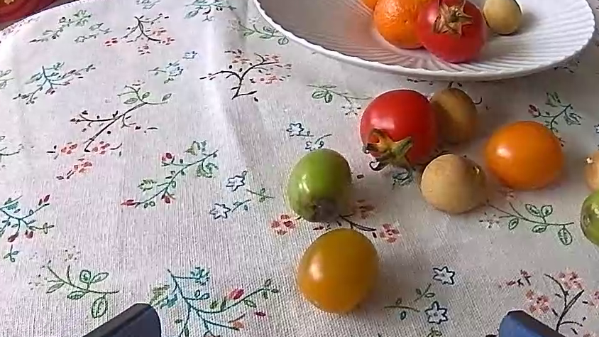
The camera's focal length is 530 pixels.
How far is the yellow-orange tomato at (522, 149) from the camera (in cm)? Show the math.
Physical span ≈ 3.1 cm
Endpoints: (520, 122), (527, 189)
Span in pixels = √((527 - 520)² + (189 - 122)²) = 67 px
Distance from the camera = focal length · physical span / span in pixels = 530 · 3.1 / 67 = 24.5 cm
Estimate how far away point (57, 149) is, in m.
0.261
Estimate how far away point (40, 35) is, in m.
0.357
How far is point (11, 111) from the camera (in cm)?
28.9
